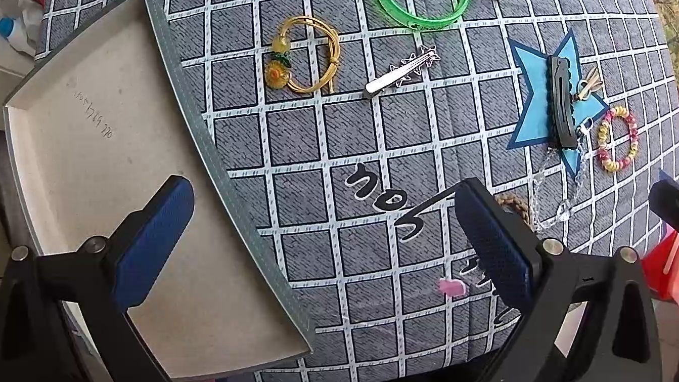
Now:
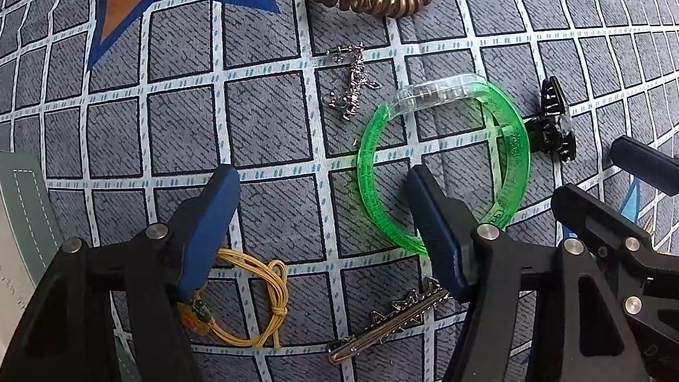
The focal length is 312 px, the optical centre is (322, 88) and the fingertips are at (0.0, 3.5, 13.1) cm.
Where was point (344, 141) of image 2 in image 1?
out of view
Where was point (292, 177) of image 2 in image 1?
out of view
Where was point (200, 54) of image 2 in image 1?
out of view
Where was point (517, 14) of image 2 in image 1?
out of view
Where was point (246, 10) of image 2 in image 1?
out of view
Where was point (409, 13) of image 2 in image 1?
out of view
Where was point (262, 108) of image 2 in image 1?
out of view
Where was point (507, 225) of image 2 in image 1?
[465, 27]
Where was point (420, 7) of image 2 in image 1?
out of view
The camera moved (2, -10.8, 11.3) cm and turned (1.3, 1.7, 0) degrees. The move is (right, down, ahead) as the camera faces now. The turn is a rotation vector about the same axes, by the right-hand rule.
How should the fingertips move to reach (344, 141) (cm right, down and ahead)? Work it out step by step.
Match in image 1: out of view, so can't triangulate
Estimated depth ≈ 12.7 cm
Right of the camera = (x - centre x) × depth / focal length = (344 - 322) × 12.7 / 312 = 0.9 cm
Down from the camera = (y - centre y) × depth / focal length = (141 - 88) × 12.7 / 312 = 2.2 cm
Offset = (right, down, depth) - fingertips = (0.9, 2.2, 12.7) - (0.0, 3.5, 13.1) = (0.9, -1.3, -0.4) cm
If I closed now, would that point be between the fingertips? maybe
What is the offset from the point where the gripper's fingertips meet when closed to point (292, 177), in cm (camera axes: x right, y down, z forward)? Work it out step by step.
Match in image 1: out of view, so can't triangulate
Estimated depth ≈ 12.3 cm
Right of the camera = (x - centre x) × depth / focal length = (292 - 322) × 12.3 / 312 = -1.2 cm
Down from the camera = (y - centre y) × depth / focal length = (177 - 88) × 12.3 / 312 = 3.5 cm
Offset = (right, down, depth) - fingertips = (-1.2, 3.5, 12.3) - (0.0, 3.5, 13.1) = (-1.2, 0.0, -0.8) cm
If I closed now, would that point be between the fingertips? yes
